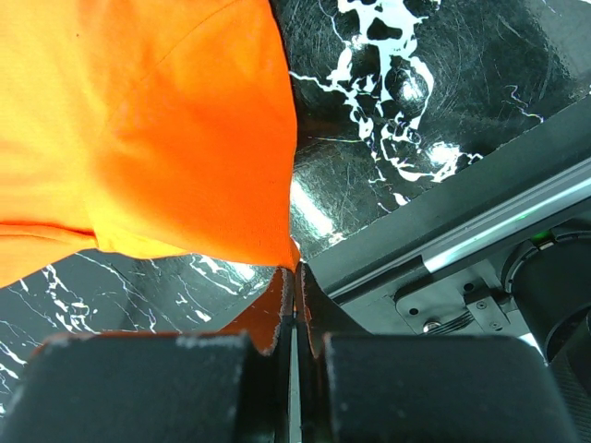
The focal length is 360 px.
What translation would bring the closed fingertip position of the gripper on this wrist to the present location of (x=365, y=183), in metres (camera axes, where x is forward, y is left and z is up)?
(0.076, -0.043, 0.046)

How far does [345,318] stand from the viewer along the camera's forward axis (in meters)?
0.090

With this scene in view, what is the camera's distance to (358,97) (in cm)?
20.3

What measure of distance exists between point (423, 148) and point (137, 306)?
26.6cm

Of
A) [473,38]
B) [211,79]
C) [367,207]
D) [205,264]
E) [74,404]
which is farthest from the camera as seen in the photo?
[205,264]

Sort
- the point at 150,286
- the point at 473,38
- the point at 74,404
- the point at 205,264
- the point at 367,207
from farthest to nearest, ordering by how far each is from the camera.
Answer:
the point at 150,286
the point at 205,264
the point at 367,207
the point at 473,38
the point at 74,404

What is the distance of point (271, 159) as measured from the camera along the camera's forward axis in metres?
0.199

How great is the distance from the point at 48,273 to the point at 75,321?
5.6 cm

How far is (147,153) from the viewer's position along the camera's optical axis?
21.6 cm

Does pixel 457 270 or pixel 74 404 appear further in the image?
pixel 457 270

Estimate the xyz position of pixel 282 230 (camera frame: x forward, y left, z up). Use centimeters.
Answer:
(17.1, 0.8, -0.2)

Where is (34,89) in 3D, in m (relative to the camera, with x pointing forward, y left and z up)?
(0.230, 0.170, 0.088)

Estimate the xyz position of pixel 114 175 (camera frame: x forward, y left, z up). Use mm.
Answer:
(221, 114, 31)

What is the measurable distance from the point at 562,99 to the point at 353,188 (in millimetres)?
119

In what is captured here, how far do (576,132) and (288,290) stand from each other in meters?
0.185

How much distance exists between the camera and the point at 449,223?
0.751ft

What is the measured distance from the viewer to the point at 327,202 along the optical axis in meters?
0.236

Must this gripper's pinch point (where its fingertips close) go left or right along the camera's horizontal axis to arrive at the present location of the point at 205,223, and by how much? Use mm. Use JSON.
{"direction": "left", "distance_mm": 48}

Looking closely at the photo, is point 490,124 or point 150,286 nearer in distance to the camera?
point 490,124

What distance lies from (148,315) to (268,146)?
20.6 centimetres

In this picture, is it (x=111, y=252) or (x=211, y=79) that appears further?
(x=111, y=252)

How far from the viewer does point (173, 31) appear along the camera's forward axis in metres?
0.201

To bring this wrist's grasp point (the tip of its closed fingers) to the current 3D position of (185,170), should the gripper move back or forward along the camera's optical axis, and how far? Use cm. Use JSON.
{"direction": "forward", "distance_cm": 5.9}

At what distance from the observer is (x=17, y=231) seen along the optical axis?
0.278 m

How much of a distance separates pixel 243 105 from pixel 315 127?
0.143ft

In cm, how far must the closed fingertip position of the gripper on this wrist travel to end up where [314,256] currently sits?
10.8

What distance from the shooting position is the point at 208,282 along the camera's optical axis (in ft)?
0.944
